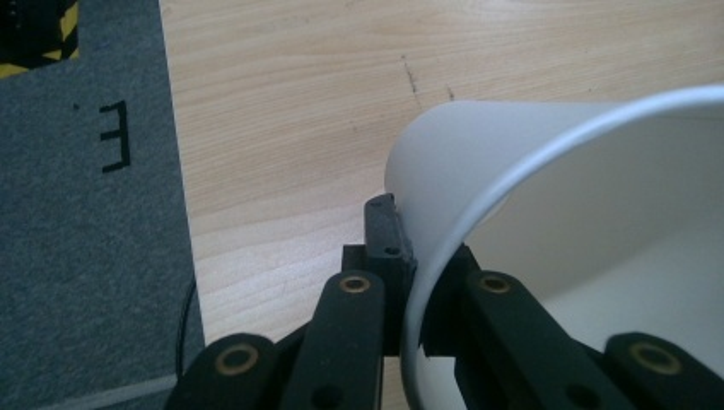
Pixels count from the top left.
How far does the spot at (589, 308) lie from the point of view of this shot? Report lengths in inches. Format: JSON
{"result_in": 6.0}
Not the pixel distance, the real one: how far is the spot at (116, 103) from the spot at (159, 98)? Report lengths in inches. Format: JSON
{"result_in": 4.3}
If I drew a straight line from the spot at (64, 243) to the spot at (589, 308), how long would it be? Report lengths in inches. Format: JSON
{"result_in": 40.3}
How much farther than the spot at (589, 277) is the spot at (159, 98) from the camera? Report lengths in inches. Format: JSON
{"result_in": 30.3}
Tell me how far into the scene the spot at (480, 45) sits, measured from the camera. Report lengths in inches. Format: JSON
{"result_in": 9.4}
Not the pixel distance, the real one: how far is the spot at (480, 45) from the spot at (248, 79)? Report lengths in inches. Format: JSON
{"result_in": 6.0}
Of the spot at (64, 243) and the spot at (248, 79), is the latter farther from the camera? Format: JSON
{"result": false}
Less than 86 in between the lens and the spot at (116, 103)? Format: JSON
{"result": true}
